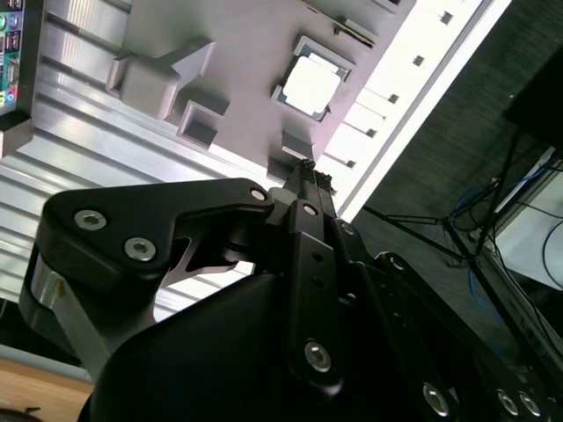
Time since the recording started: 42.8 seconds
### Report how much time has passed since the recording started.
42.8 seconds have passed since the recording started.

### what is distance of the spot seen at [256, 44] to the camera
316 mm

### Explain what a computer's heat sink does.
A heat sink draws heat away from a component such as the processor and releases it into the air.

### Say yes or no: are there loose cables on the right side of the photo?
Yes, several thin cables are visible on the right side.

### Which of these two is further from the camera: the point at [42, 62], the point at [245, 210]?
the point at [42, 62]

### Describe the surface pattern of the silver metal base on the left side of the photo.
It has long parallel ridges and grooves running diagonally.

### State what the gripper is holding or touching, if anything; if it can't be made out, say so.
Can't be made out clearly

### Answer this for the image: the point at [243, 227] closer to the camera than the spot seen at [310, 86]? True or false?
true

